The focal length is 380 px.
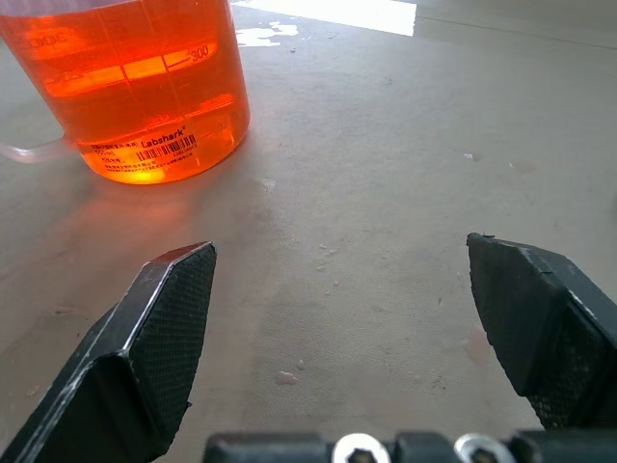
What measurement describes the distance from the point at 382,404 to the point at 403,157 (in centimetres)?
10.9

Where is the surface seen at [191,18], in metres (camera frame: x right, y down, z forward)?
(-0.039, -0.074, 0.133)

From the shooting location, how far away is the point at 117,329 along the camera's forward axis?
0.202 ft

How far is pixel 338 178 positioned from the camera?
0.166 metres

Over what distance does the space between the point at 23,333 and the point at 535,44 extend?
304 mm

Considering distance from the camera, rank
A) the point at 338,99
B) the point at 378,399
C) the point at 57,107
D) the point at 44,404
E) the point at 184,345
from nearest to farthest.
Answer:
1. the point at 44,404
2. the point at 184,345
3. the point at 378,399
4. the point at 57,107
5. the point at 338,99

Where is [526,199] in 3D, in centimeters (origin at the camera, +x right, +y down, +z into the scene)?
(8.9, -1.2, 15.1)

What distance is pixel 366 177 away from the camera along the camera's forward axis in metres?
0.166

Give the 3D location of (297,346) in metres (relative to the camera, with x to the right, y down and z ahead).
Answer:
(-0.002, 0.036, 0.118)

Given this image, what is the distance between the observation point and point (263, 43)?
0.266 meters

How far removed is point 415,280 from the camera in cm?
13.1

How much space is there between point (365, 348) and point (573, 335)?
0.063 metres

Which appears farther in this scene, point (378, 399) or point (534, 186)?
point (534, 186)

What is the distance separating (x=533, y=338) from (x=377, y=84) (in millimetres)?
181

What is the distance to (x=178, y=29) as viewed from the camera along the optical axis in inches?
5.24

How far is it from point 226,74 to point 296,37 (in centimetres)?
13.5

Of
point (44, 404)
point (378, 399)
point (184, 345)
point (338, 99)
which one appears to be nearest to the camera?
point (44, 404)

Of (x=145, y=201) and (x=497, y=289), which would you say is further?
(x=145, y=201)

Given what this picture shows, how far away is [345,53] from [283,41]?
48mm

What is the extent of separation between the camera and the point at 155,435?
2.60 inches

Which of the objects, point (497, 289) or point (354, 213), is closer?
point (497, 289)

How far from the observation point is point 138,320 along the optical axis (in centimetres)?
6.2

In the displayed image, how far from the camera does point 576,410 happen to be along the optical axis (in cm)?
6.2
